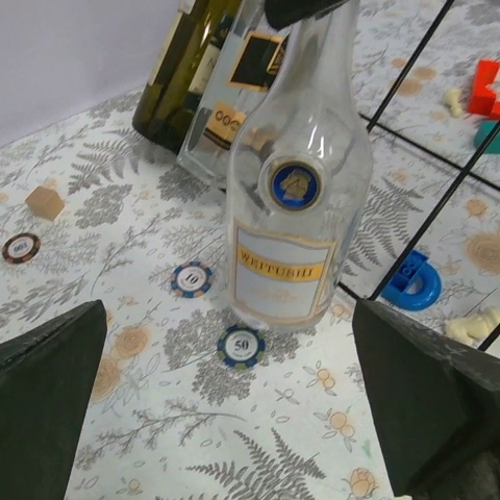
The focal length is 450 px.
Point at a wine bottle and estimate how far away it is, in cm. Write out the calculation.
Pixel: (301, 158)
Edge pixels: (229, 165), (372, 165)
Size in pixels = 372 - 229 = 143 px
Physical size ≈ 7.6 cm
Depth = focal length * physical size / size in pixels = 450 * 7.6 / 143 = 23.9 cm
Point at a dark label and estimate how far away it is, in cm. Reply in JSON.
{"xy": [260, 56], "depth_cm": 39.4}
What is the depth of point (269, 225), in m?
0.25
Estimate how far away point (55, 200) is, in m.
0.49
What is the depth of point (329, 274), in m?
0.27
